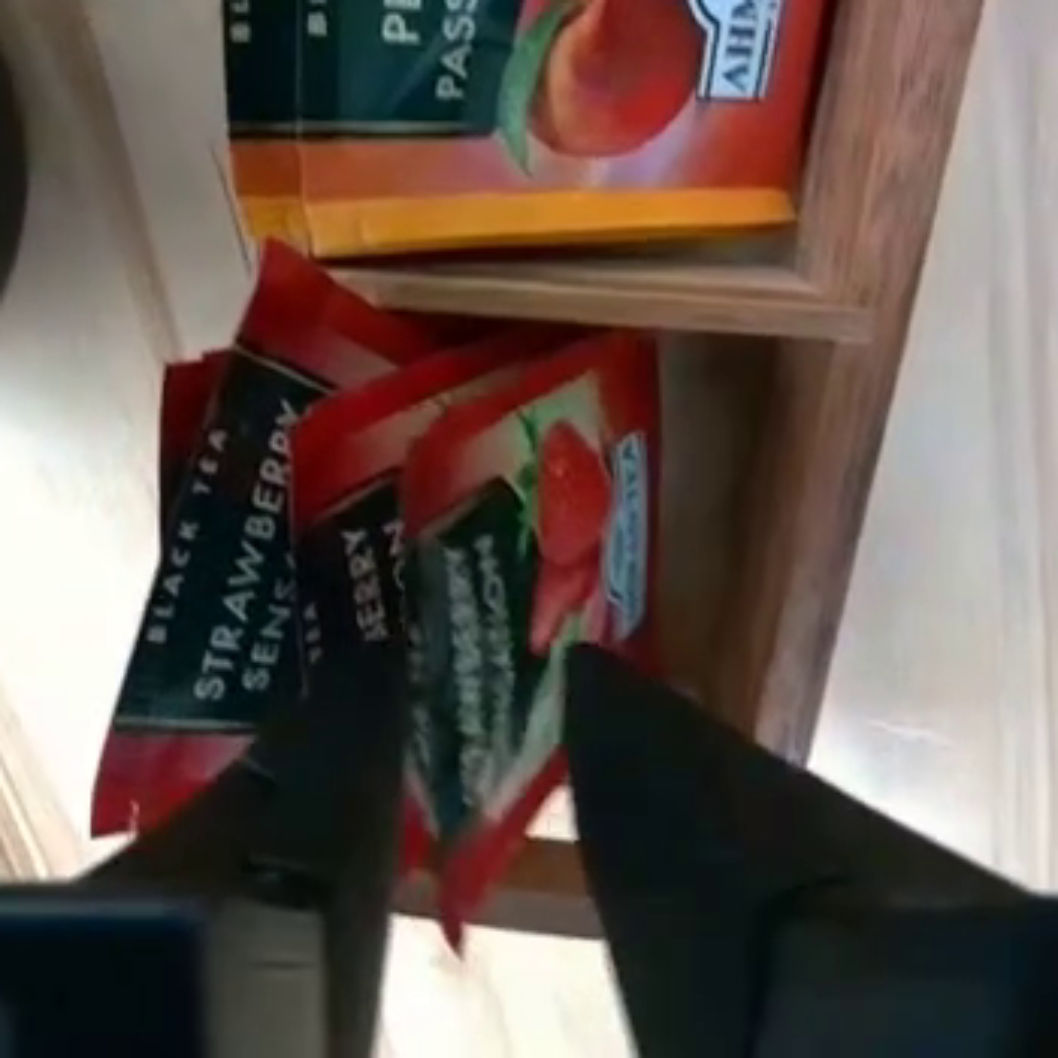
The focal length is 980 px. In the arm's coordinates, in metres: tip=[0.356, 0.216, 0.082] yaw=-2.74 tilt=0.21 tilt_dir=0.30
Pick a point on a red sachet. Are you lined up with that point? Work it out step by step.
Red sachet: pixel (497, 787)
Spot straight below the gripper: (502, 693)
Offset right in the picture ≈ 0.000 m
Offset up in the picture ≈ -0.011 m
Picture right, in the arm's axes = (cos(yaw), sin(yaw)) = (cos(-2.74), sin(-2.74)) = (-0.920, -0.391)
Picture up, in the arm's axes = (-sin(yaw), cos(yaw)) = (0.391, -0.920)
Move = offset right × picture right + offset up × picture up = 0.000 × (-0.920, -0.391) + (-0.011) × (0.391, -0.920) = (-0.004, 0.010) m
Target = tip + move = (0.356, 0.216) + (-0.004, 0.010) = (0.352, 0.226) m
Length of the move = √((-0.004)² + 0.010²) = 0.011 m
Lined up (within 0.02 m)? 0.011 < 0.02, so yes
